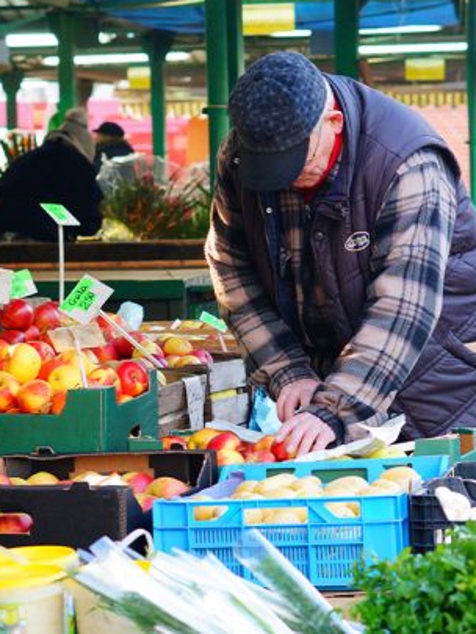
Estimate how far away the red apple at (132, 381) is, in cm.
457.8
